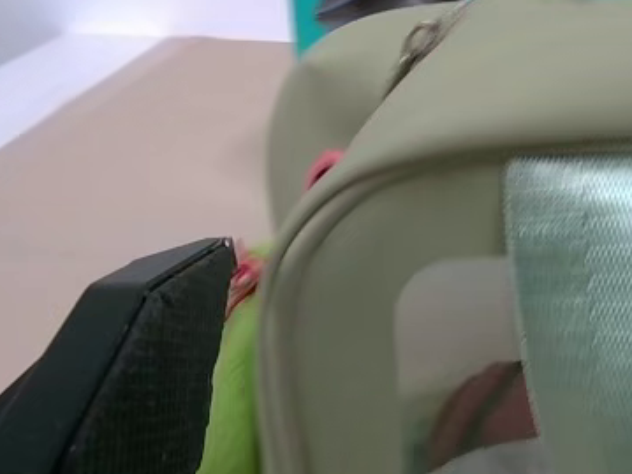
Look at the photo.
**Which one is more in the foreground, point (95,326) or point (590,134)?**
Point (95,326)

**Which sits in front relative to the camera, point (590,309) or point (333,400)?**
Point (590,309)

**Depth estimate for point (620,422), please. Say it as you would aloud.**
One hundred six millimetres

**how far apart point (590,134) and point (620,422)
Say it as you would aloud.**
Forty-six millimetres

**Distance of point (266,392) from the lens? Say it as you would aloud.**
One hundred twenty-seven millimetres

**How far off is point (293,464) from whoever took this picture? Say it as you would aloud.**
One hundred thirty-six millimetres

